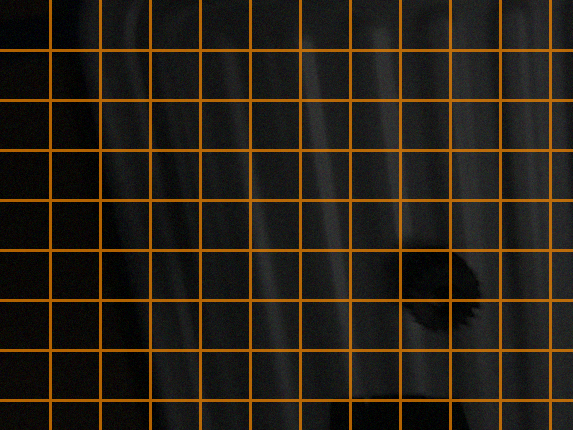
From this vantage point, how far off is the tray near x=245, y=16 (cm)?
approx. 19.3 centimetres
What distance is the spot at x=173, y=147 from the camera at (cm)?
approx. 20.2 centimetres
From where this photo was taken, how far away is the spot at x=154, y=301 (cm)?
approx. 21.1 centimetres
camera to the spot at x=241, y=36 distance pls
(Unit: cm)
approx. 19.5 centimetres
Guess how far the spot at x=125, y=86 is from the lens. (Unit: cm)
approx. 19.5 centimetres
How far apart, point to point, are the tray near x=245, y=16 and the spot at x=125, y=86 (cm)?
approx. 3.6 centimetres
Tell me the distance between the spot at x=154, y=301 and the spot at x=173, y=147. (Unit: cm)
approx. 4.3 centimetres
